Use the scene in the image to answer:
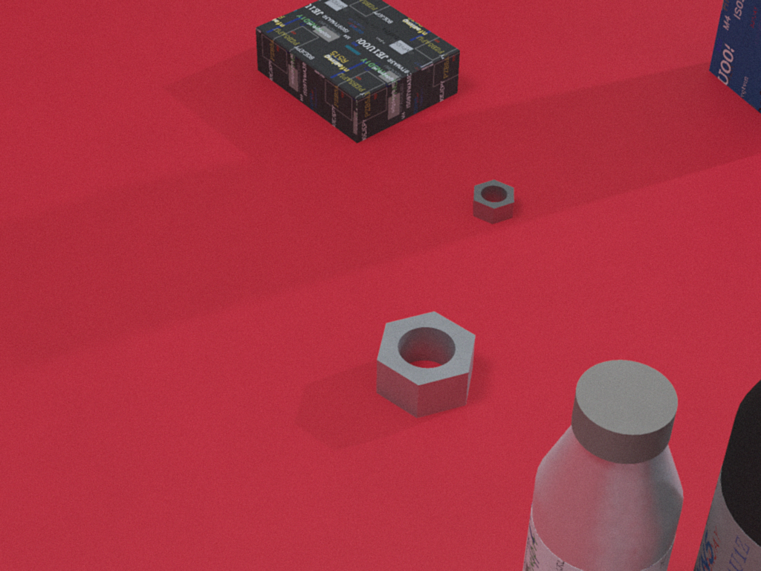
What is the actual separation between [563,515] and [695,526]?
14.4 cm

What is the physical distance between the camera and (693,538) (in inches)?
22.18

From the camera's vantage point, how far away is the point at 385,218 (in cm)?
70.2

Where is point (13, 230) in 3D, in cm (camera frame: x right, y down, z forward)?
(-17.5, -2.6, 69.1)

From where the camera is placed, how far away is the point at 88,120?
2.482ft

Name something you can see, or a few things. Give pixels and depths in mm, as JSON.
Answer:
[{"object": "box", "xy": [357, 63], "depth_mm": 747}]

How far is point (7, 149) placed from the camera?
737 mm

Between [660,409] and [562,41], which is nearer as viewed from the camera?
[660,409]

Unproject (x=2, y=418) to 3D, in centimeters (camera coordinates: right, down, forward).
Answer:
(-15.7, 5.5, 60.4)

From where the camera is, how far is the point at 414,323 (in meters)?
0.620

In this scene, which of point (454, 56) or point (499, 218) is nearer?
point (499, 218)

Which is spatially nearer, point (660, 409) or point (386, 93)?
point (660, 409)

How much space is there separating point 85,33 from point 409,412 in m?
0.337

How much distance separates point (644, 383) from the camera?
432 mm

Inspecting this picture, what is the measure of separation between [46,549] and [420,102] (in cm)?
32.1

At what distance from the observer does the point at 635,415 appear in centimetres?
42.2

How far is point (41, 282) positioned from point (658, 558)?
0.334 meters

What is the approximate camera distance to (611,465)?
0.429m
